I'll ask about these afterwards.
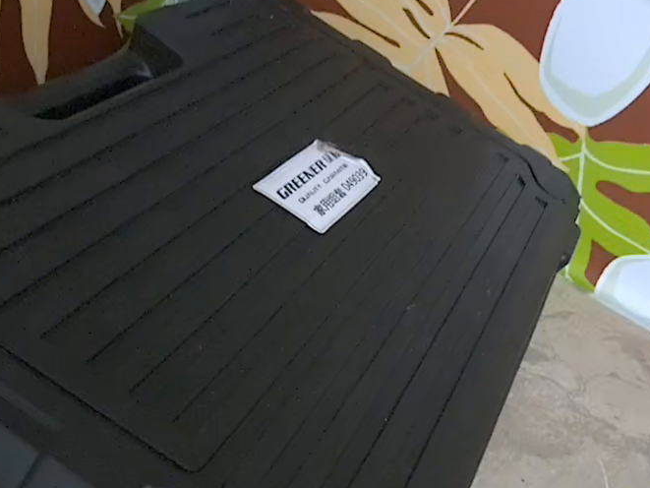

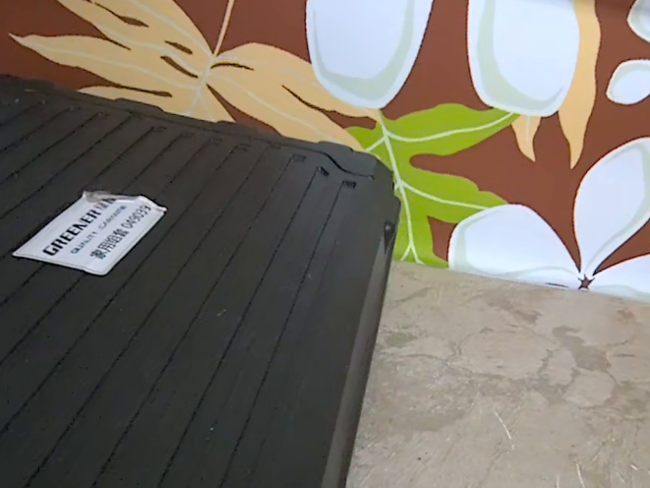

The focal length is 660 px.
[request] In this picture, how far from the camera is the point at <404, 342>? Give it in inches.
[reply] 15.7in.
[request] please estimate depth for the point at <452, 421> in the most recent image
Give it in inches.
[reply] 13.4in.
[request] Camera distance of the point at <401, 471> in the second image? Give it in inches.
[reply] 12.1in.
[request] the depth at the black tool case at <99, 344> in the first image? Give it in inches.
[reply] 9.0in.
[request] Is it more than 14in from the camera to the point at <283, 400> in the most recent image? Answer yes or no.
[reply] No.
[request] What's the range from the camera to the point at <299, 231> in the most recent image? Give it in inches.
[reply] 13.3in.
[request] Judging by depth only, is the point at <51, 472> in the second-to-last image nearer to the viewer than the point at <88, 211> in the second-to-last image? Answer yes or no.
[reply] Yes.
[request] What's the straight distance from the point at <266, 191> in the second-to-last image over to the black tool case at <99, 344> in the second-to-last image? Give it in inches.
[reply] 4.5in.
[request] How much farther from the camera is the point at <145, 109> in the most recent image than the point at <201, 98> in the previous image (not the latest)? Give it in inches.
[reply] 3.4in.
